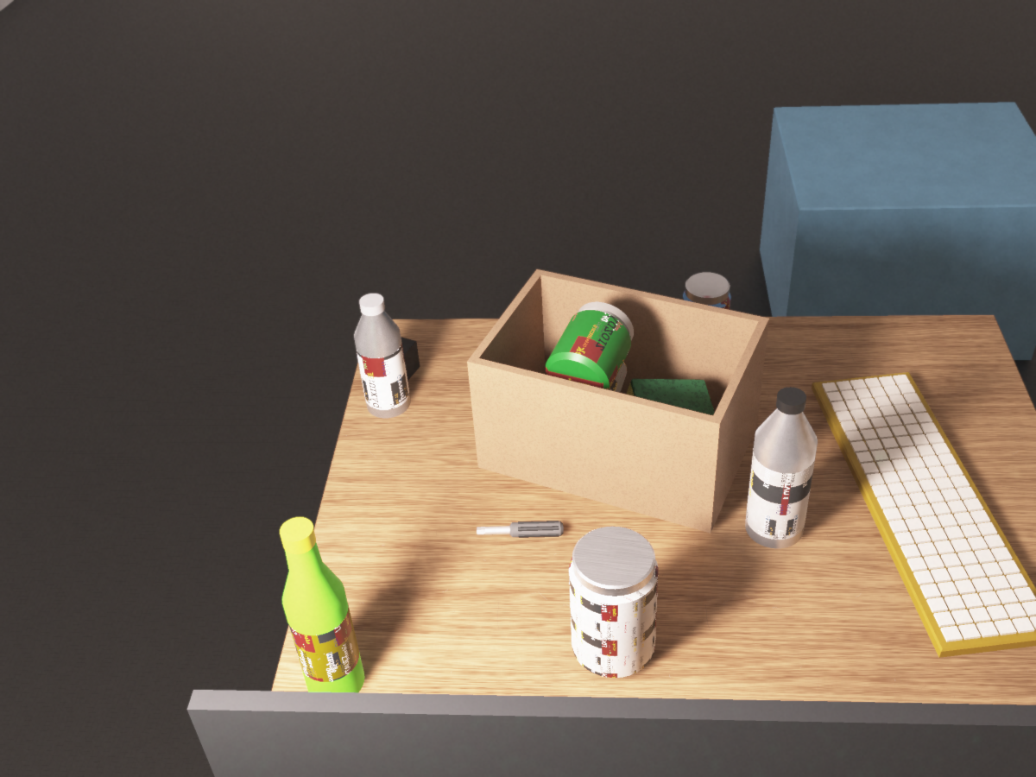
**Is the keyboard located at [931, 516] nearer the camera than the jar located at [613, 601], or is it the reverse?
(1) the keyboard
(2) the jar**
(2) the jar

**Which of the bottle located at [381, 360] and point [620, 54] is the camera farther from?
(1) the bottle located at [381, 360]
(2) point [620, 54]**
(2) point [620, 54]

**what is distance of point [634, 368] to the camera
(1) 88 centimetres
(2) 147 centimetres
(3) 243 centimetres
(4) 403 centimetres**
(2) 147 centimetres

